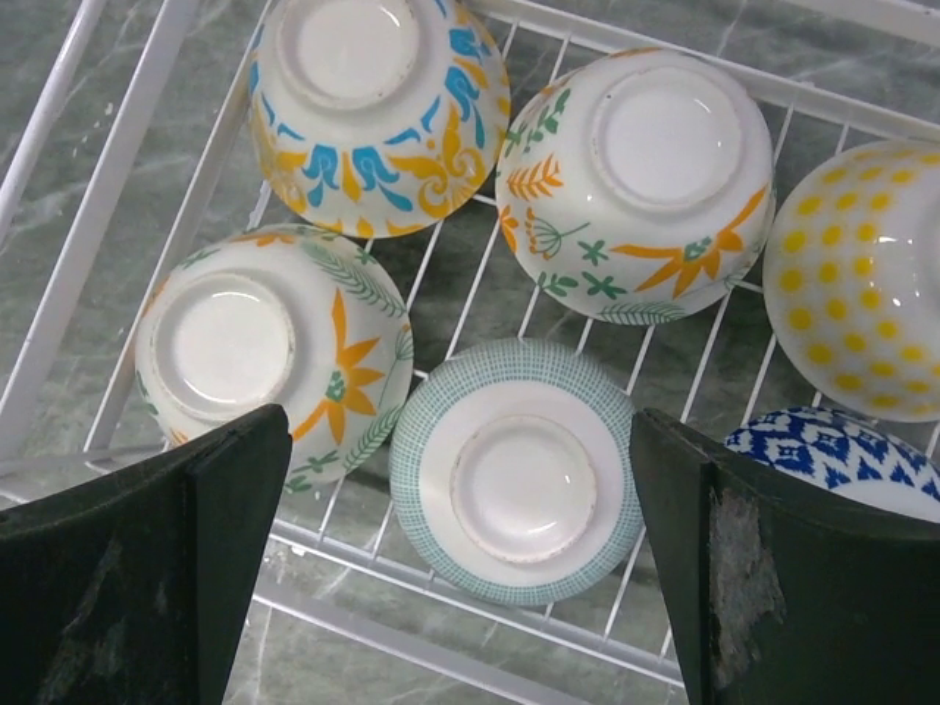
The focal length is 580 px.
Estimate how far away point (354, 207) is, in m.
0.240
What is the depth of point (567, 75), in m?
0.234
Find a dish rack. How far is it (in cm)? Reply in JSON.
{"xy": [99, 206], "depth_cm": 20.4}
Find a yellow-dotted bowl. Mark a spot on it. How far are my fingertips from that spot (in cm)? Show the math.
Where the fingertips would meet: pixel (469, 413), depth ≈ 14.9 cm
Yellow-dotted bowl: pixel (854, 246), depth ≈ 21.5 cm
Ahead = object depth - fingertip depth = 21.5 - 14.9 = 6.6 cm
Right of the fingertips ≈ 14.4 cm
Down from the fingertips ≈ -5.5 cm
Total distance = √(ahead² + right² + down²) = √(6.6² + 14.4² + (-5.5)²) = 16.8 cm
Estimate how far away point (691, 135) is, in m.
0.205
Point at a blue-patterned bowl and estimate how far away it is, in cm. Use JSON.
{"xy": [514, 492], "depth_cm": 19.6}
